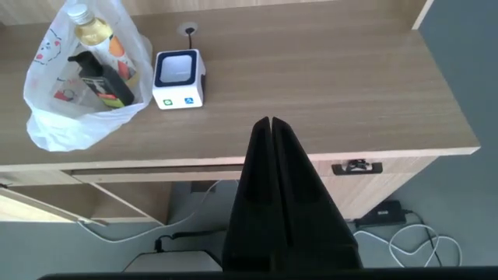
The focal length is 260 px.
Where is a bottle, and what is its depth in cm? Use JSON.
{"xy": [101, 78], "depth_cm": 48.3}
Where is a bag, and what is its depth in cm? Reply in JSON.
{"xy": [71, 120], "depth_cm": 43.4}
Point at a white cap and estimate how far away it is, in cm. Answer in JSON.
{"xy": [82, 15], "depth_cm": 46.4}
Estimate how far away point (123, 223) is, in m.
1.128
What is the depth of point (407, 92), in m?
0.528
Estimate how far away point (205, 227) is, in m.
1.092
